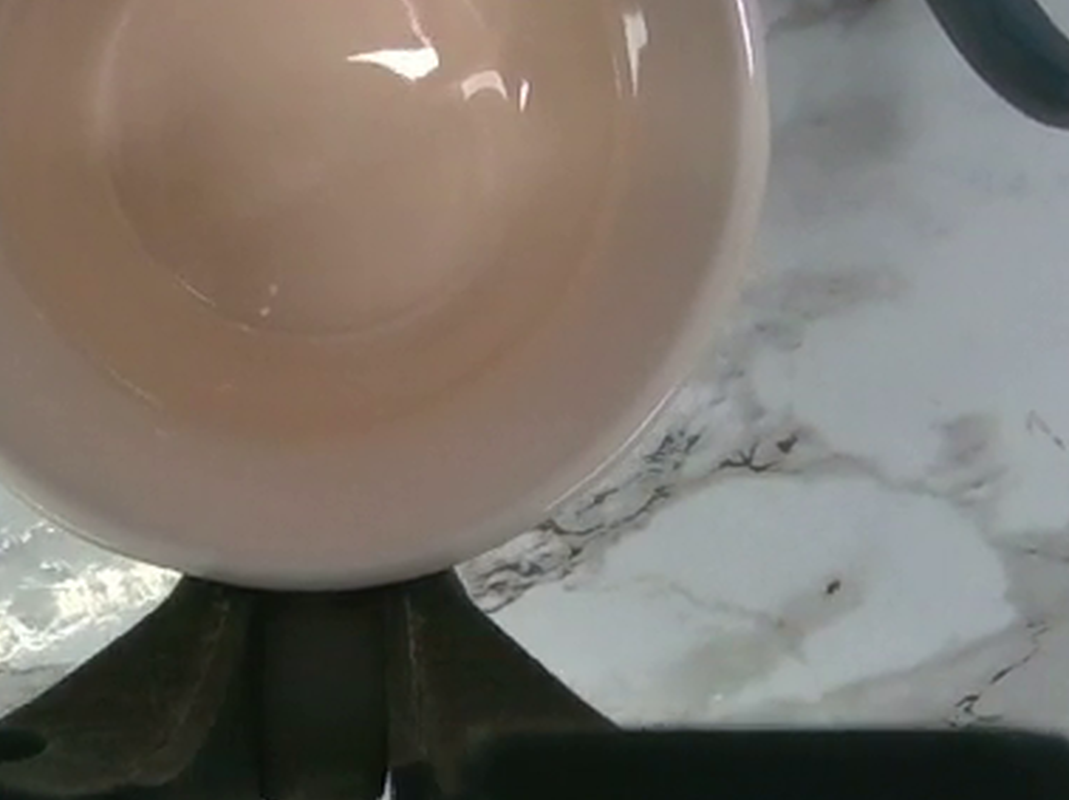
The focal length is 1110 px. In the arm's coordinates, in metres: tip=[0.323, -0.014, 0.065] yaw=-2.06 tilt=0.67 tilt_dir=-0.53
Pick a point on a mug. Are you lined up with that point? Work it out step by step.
Mug: pixel (278, 498)
Where the gripper would land if lowered straight down: (332, 540)
Error right in the image ≈ -0.005 m
Error up in the image ≈ 0.014 m
Image right, in the arm's axes = (cos(yaw), sin(yaw)) = (cos(-2.06), sin(-2.06)) = (-0.470, -0.883)
Image up, in the arm's axes = (-sin(yaw), cos(yaw)) = (0.883, -0.470)
Move = error right × image right + error up × image up = -0.005 × (-0.470, -0.883) + 0.014 × (0.883, -0.470) = (0.015, -0.002) m
Target = tip + move = (0.323, -0.014) + (0.015, -0.002) = (0.338, -0.016) m
Distance to move = √(0.015² + (-0.002)²) = 0.015 m
Lined up (within 0.02 m)? 0.015 < 0.02, so yes
